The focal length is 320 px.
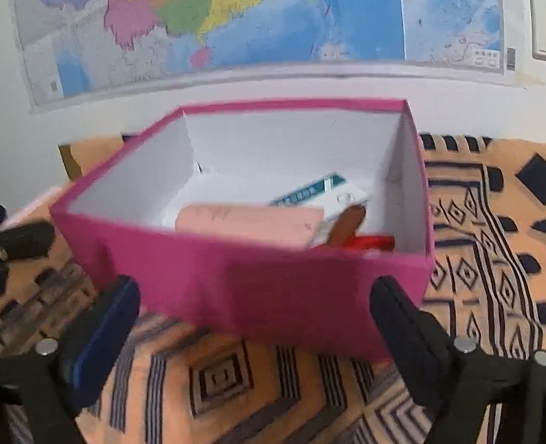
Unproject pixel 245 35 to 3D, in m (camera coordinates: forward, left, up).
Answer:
(0.364, 0.034, 0.241)

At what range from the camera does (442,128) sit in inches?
13.93

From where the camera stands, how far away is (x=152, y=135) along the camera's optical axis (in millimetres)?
357

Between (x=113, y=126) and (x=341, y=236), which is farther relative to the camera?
(x=113, y=126)

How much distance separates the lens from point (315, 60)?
1.175 feet

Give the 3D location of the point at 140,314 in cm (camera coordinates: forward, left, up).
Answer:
(26.4, 11.8, -8.7)

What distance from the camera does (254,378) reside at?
208 millimetres

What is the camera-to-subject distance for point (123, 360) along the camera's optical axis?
8.75 inches

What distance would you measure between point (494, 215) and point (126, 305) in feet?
1.227

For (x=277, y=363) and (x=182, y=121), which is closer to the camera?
(x=277, y=363)

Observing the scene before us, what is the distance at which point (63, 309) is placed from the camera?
0.267m

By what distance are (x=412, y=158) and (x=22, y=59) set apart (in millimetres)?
812

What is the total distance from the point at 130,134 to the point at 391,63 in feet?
1.465

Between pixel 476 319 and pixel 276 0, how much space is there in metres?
0.401

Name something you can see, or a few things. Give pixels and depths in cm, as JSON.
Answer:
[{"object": "box", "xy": [266, 283], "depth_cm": 18.2}]

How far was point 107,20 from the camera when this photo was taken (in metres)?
0.397

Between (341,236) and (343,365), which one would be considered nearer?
(343,365)

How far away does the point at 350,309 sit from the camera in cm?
17.4
